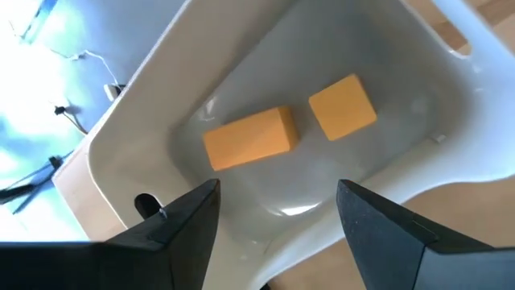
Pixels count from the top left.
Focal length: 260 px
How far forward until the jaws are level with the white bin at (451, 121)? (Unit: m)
~0.052 m.

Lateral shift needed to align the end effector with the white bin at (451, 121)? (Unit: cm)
Right 10.2 cm.

